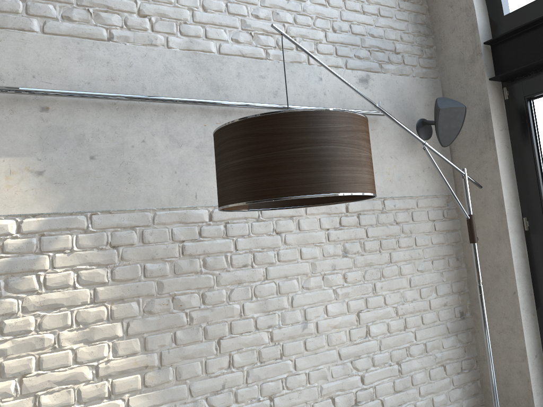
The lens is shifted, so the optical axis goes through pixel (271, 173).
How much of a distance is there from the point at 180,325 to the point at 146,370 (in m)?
0.23

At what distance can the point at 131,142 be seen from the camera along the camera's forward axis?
2143 mm

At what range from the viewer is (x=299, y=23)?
2.70m

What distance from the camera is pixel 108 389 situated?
6.38ft

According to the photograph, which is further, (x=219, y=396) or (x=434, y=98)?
(x=434, y=98)

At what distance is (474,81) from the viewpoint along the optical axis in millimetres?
2954

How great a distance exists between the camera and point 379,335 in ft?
8.64

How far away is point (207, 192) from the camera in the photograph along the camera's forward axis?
2.28m

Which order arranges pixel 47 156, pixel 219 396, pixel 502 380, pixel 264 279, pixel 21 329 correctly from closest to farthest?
1. pixel 21 329
2. pixel 47 156
3. pixel 219 396
4. pixel 264 279
5. pixel 502 380

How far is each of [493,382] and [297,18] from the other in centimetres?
224

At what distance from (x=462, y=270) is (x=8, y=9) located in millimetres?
2869

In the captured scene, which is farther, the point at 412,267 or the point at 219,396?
the point at 412,267

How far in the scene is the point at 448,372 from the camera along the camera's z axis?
2816 mm

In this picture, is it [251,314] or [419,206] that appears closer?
[251,314]

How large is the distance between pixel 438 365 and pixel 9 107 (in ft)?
8.74

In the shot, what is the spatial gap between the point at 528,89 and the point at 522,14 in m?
0.45

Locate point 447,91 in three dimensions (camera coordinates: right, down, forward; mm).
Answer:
(1177, -547, 3142)

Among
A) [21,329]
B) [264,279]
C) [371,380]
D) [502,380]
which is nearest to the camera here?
[21,329]

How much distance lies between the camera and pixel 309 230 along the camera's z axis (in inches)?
99.2

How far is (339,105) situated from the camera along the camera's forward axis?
2743mm

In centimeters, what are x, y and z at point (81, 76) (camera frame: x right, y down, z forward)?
(-84, -43, 208)

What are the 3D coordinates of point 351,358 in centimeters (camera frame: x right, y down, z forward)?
(43, 100, 252)

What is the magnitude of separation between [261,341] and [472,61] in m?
2.13
